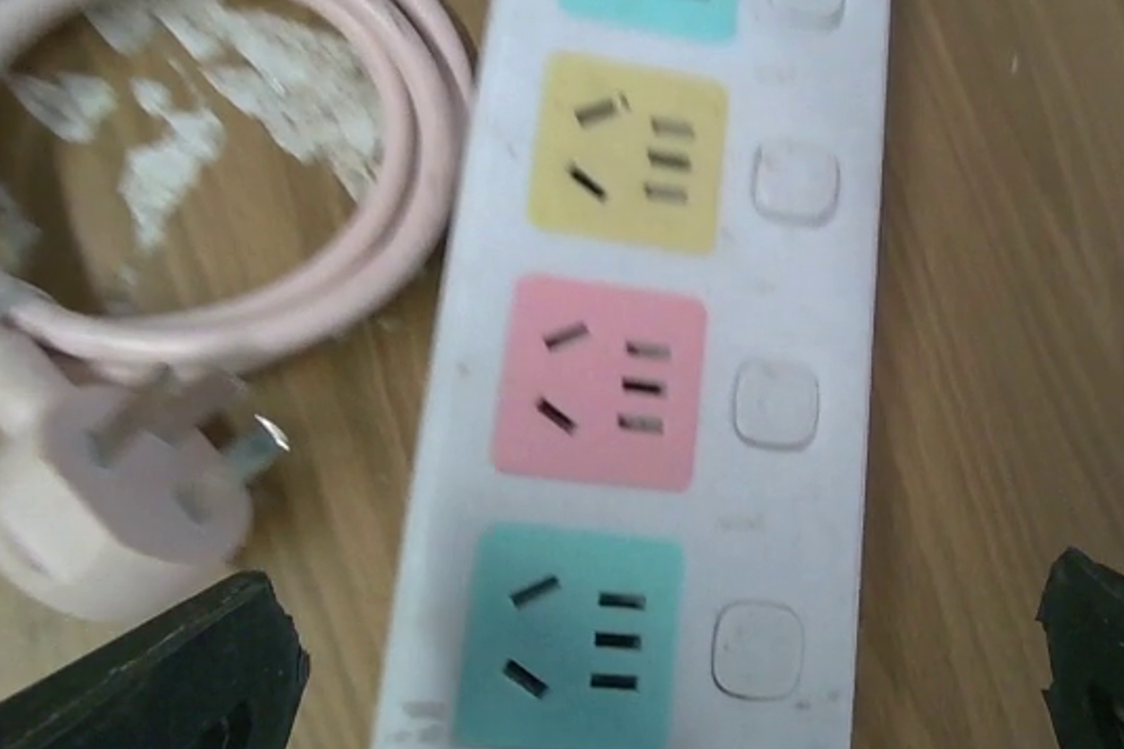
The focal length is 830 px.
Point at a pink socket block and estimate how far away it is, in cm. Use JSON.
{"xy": [600, 392], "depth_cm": 14.0}
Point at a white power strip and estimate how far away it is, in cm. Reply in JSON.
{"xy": [624, 653], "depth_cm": 13.3}
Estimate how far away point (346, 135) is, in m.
0.170
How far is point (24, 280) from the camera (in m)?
0.140
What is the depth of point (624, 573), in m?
0.135
